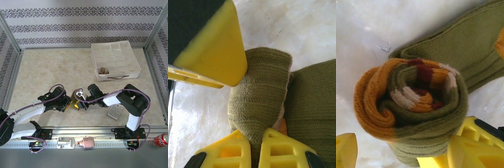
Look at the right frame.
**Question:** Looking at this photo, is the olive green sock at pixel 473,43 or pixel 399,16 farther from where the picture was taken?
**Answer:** The olive green sock at pixel 473,43

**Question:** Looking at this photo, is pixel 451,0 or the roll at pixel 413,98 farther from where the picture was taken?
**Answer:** Pixel 451,0

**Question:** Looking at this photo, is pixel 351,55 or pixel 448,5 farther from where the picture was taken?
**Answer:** Pixel 448,5

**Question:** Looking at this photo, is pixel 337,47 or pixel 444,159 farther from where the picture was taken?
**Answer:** Pixel 444,159

